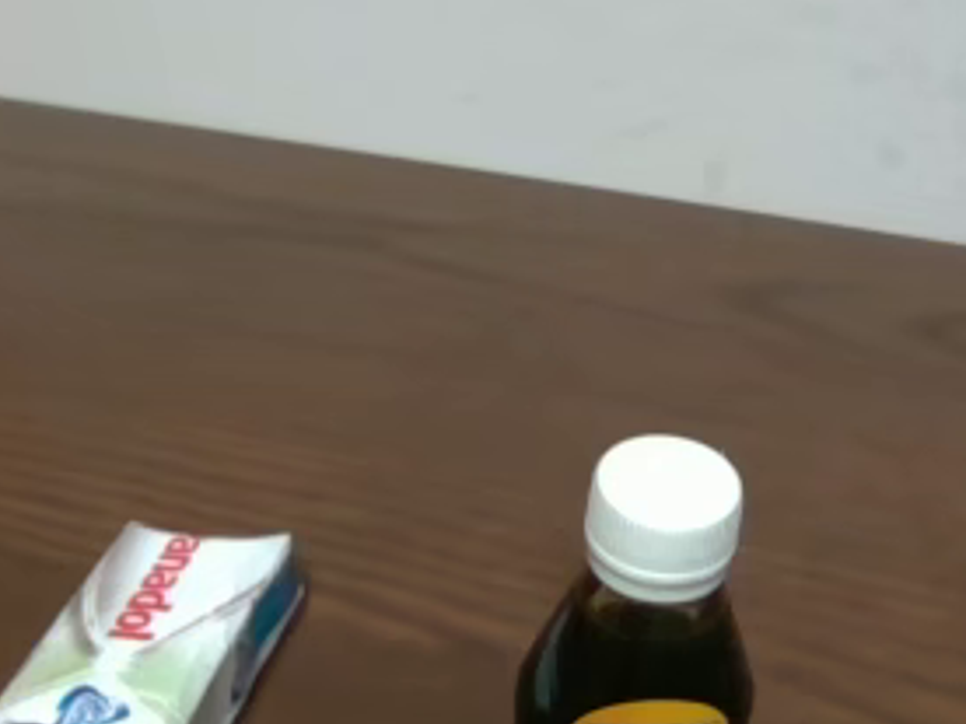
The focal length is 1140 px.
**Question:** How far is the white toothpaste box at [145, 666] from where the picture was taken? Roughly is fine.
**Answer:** ~273 mm.

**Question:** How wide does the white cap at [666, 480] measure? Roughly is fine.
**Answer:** ~29 mm.

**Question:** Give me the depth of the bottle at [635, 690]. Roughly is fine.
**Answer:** ~231 mm.

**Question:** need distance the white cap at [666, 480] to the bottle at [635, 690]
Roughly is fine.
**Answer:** ~45 mm.

